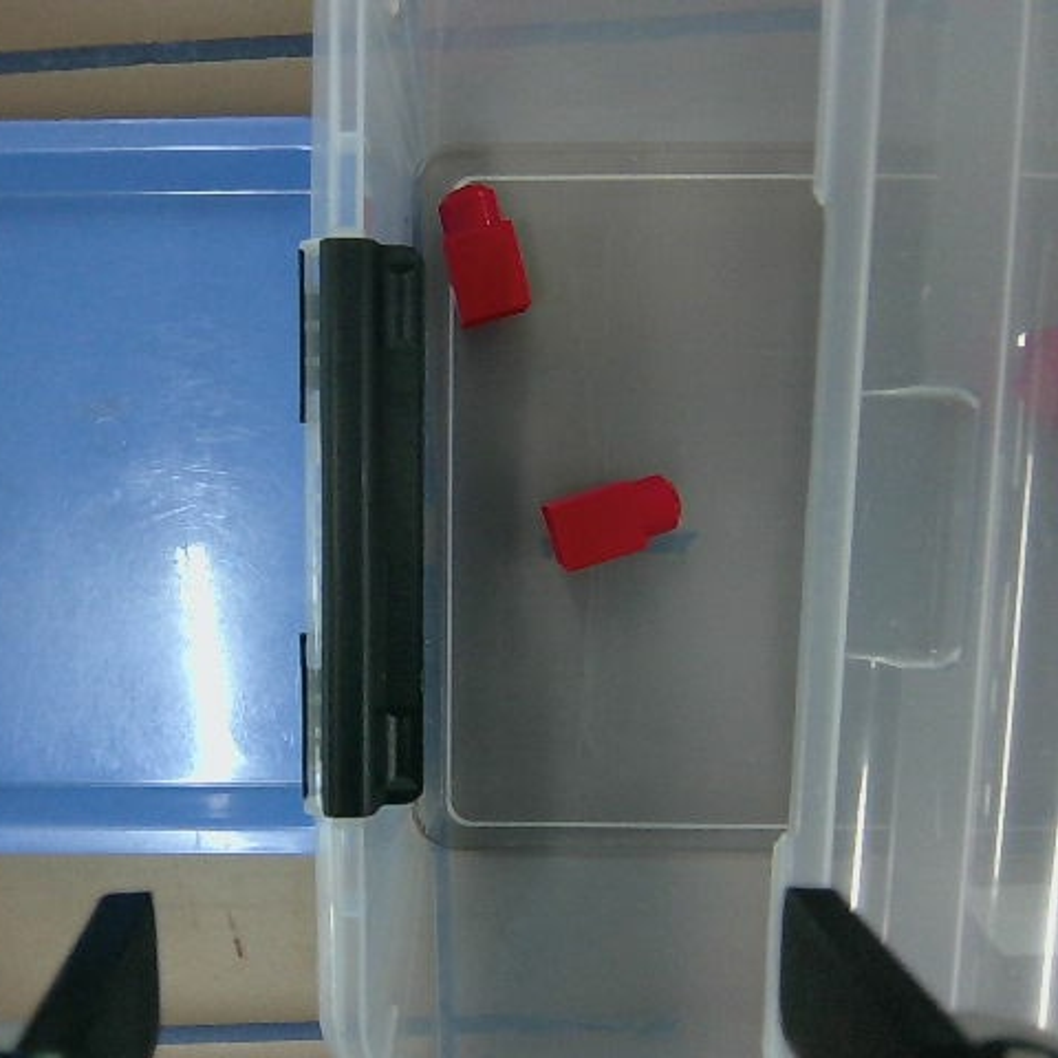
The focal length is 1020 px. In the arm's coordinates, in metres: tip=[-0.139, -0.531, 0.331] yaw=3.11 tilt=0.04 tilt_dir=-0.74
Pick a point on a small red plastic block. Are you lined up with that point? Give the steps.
Small red plastic block: pixel (481, 236)
Spot straight below the gripper: (442, 599)
Error right in the image ≈ 0.018 m
Error up in the image ≈ 0.162 m
Image right, in the arm's axes = (cos(yaw), sin(yaw)) = (cos(3.11), sin(3.11)) = (-1.000, 0.032)
Image up, in the arm's axes = (-sin(yaw), cos(yaw)) = (-0.032, -1.000)
Move = error right × image right + error up × image up = 0.018 × (-1.000, 0.032) + 0.162 × (-0.032, -1.000) = (-0.023, -0.161) m
Goal = tip + move = (-0.139, -0.531) + (-0.023, -0.161) = (-0.162, -0.692) m
Distance to move = √((-0.023)² + (-0.161)²) = 0.163 m
Lined up (within 0.02 m)? 0.163 ≥ 0.02, so no
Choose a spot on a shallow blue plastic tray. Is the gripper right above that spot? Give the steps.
Shallow blue plastic tray: pixel (49, 309)
Spot straight below the gripper: (442, 599)
Error right in the image ≈ -0.183 m
Error up in the image ≈ 0.139 m
Image right, in the arm's axes = (cos(yaw), sin(yaw)) = (cos(3.11), sin(3.11)) = (-1.000, 0.032)
Image up, in the arm's axes = (-sin(yaw), cos(yaw)) = (-0.032, -1.000)
Move = error right × image right + error up × image up = -0.183 × (-1.000, 0.032) + 0.139 × (-0.032, -1.000) = (0.179, -0.145) m
Goal = tip + move = (-0.139, -0.531) + (0.179, -0.145) = (0.040, -0.676) m
Distance to move = √(0.179² + (-0.145)²) = 0.230 m
Lined up (within 0.02 m)? 0.230 ≥ 0.02, so no
